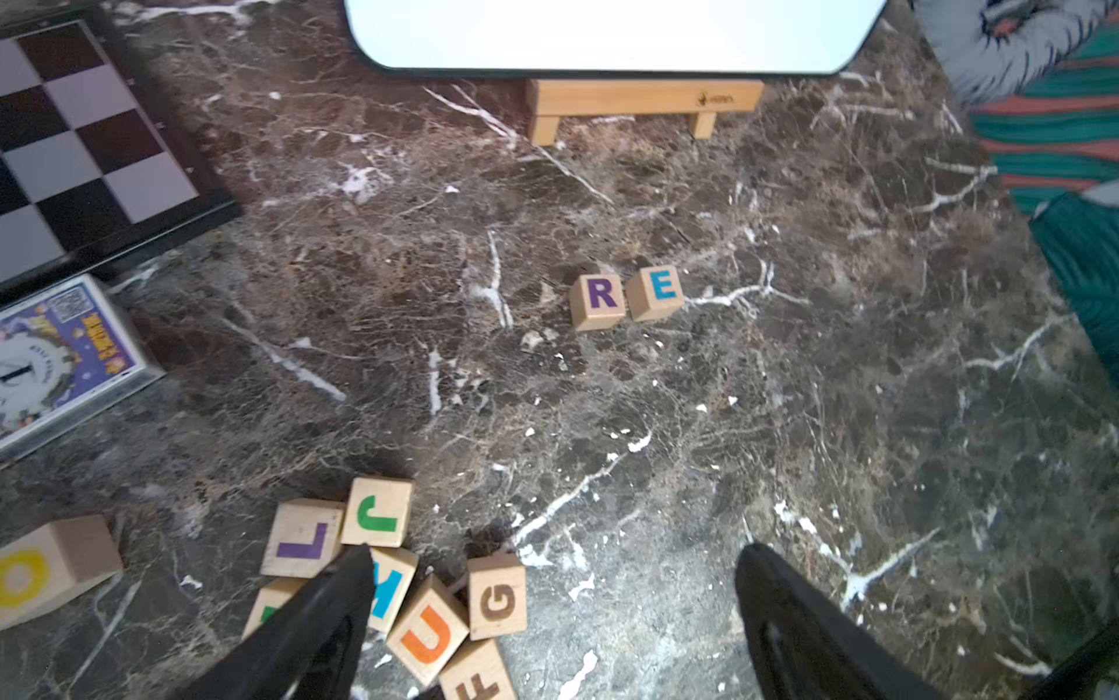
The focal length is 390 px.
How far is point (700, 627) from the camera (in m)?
0.26
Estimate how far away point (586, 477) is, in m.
0.26
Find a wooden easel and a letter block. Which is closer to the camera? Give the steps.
Wooden easel: at (557, 98), depth ≈ 27.0 cm
Letter block: at (495, 574), depth ≈ 20.8 cm
Comparison: 20.8 < 27.0
Closer: letter block
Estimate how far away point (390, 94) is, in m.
0.30
